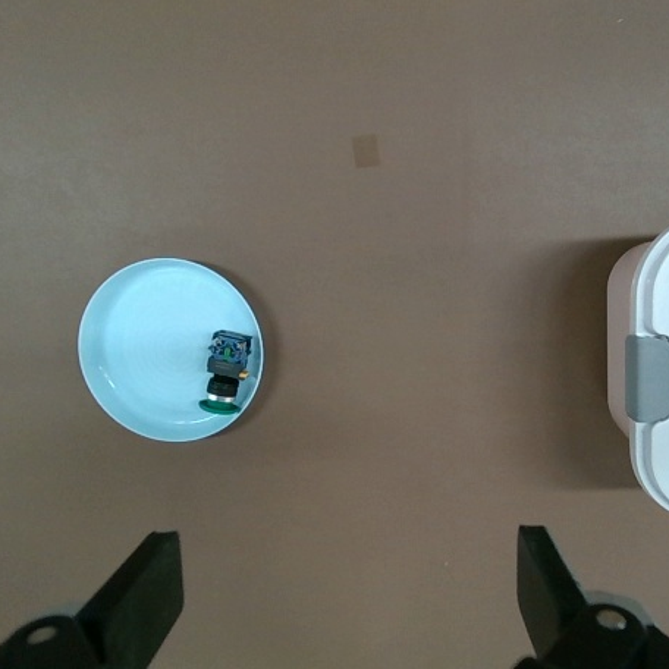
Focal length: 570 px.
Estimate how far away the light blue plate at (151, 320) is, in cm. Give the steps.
Real span ≈ 18.6 cm
Edges: (78, 349), (261, 349)
Apparent span = 261 - 78 = 183 px
Distance = focal length * real span / apparent span = 570 * 18.6 / 183 = 57.9 cm
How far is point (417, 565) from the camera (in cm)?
60.7
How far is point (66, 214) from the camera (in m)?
0.56
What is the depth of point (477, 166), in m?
0.55
